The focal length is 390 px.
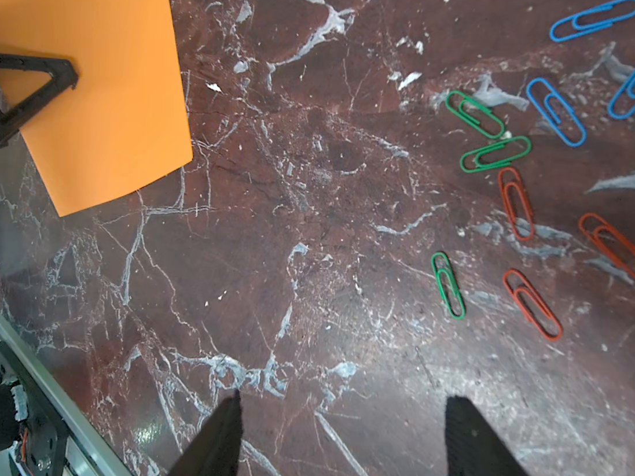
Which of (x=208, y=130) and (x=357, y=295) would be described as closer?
(x=357, y=295)

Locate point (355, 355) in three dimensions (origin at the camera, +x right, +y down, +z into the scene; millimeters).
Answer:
(20, 55, 206)

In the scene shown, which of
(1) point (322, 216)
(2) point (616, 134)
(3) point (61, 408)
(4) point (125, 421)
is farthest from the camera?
(3) point (61, 408)

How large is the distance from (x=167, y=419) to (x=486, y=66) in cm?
31.1

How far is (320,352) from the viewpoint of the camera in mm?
220

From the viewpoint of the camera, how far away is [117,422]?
1.193 ft

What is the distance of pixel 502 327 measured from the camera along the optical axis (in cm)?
16.0

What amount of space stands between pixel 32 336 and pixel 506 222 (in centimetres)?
52.8

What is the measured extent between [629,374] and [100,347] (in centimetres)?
39.1

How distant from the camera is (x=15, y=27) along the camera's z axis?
0.295 meters

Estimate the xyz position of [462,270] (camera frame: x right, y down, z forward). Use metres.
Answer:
(0.064, 0.012, 0.168)

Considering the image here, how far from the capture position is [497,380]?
0.163 metres

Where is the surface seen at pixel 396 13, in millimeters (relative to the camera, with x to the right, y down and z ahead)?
(38, -101, 176)

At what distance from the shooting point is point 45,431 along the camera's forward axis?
432 mm

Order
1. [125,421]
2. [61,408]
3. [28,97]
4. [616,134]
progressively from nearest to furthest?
[616,134] → [28,97] → [125,421] → [61,408]

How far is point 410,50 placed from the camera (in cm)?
17.4

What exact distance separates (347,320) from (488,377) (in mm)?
71

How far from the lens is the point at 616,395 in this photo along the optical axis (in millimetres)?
138

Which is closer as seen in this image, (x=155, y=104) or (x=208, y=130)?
(x=208, y=130)

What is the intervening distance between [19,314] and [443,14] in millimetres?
560

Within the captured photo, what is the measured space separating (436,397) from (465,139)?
108 millimetres

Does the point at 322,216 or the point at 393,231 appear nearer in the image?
the point at 393,231

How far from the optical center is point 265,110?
23.4 cm
